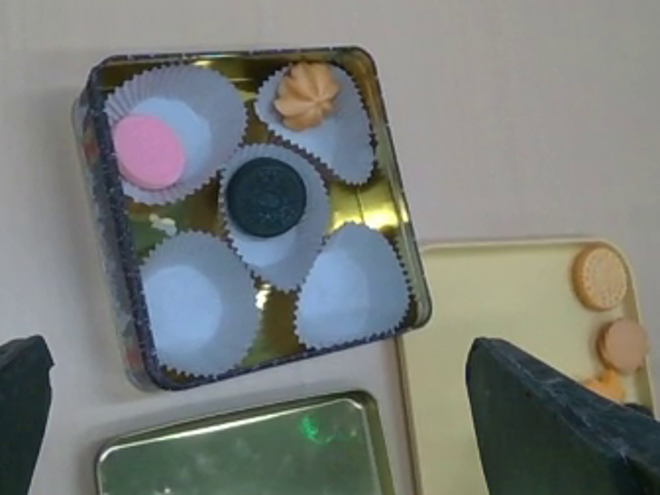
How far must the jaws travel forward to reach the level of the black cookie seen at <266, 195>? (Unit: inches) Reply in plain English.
Projected onto the approach axis, the distance from the fingertips to the black cookie seen at <266, 195> comes to 8.9 inches.
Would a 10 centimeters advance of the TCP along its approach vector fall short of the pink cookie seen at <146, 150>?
Yes
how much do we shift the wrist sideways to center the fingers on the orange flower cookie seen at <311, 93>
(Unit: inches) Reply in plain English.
The lateral offset of the orange flower cookie seen at <311, 93> from the gripper fingertips is 0.8 inches to the right.
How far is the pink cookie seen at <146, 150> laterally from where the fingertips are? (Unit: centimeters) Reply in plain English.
Seen from the wrist camera, the pink cookie seen at <146, 150> is offset from the fingertips by 7.0 centimeters to the left.
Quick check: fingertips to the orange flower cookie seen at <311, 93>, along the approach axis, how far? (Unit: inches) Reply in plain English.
Only counting the approach direction, the orange flower cookie seen at <311, 93> is forward of the fingertip plane by 11.3 inches.
